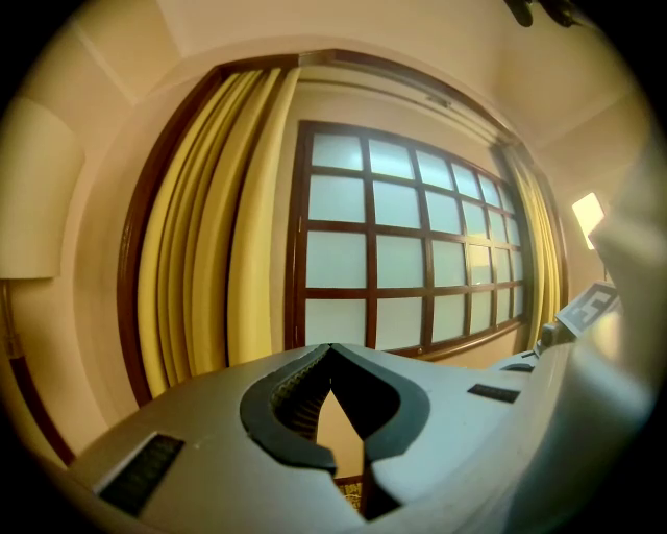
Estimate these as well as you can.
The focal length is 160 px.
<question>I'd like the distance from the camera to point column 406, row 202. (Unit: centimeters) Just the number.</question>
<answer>65.8</answer>
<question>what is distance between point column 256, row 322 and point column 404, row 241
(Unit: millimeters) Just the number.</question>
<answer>624</answer>
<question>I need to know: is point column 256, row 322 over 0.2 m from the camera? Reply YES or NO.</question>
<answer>YES</answer>
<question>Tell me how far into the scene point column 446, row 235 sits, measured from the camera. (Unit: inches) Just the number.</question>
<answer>26.3</answer>
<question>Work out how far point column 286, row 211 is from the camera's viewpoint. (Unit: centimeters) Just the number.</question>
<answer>57.4</answer>
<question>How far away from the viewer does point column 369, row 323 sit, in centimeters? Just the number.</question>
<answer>58.5</answer>
